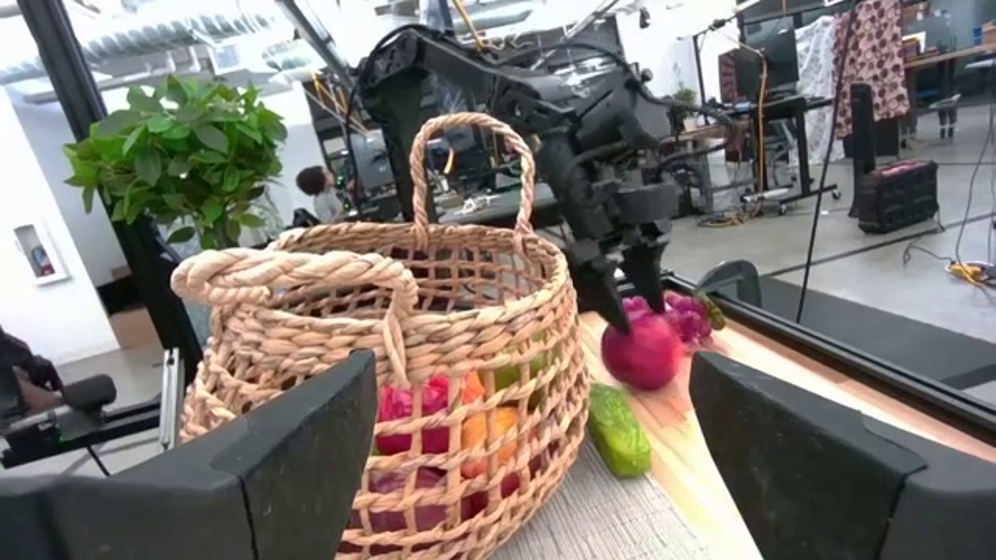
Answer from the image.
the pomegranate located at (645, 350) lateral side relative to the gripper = right
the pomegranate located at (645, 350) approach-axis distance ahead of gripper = 348 millimeters
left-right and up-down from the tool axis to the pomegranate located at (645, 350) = right: 136 millimeters, then down: 183 millimeters
